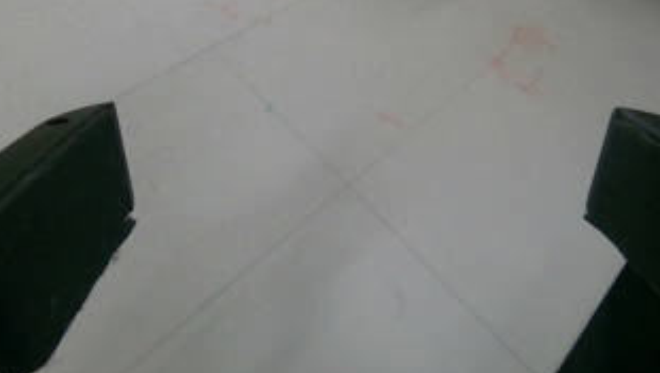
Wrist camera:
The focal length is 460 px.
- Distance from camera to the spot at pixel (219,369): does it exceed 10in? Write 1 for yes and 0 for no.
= 0
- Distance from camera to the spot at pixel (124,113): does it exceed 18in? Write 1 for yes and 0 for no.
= 0
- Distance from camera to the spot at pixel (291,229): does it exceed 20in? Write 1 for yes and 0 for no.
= 0
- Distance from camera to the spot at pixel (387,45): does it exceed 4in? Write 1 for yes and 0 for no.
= 1
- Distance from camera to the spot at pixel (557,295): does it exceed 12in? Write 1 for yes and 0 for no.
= 0
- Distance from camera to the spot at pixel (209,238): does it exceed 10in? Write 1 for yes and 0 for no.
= 0
